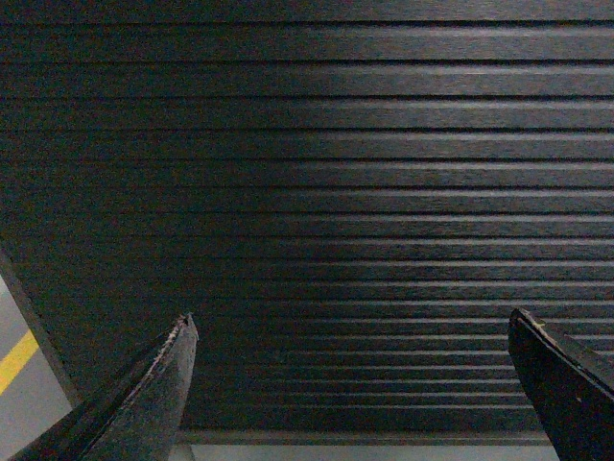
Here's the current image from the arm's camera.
1. When you look at this photo, can you tell me which of the two, the spot at pixel column 380, row 157 or the spot at pixel column 343, row 425, is positioned farther away from the camera that took it?
the spot at pixel column 343, row 425
2. Identify the one closer to the camera: the spot at pixel column 109, row 161 or the spot at pixel column 581, row 295.
the spot at pixel column 109, row 161
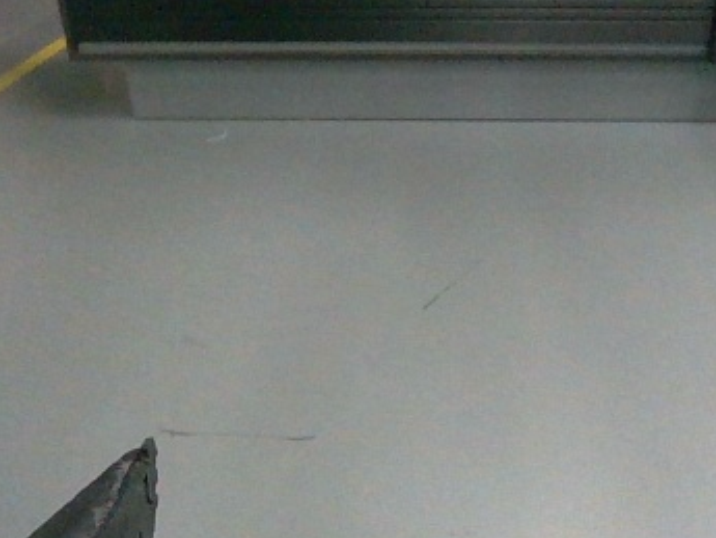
3. When you look at this photo, can you tell me which of the two, the spot at pixel column 104, row 501 or the spot at pixel column 198, row 428, is positioned farther away from the camera that took it?
the spot at pixel column 198, row 428
4. Identify the one closer to the camera: the spot at pixel column 318, row 401 or the spot at pixel column 590, row 34.
the spot at pixel column 318, row 401
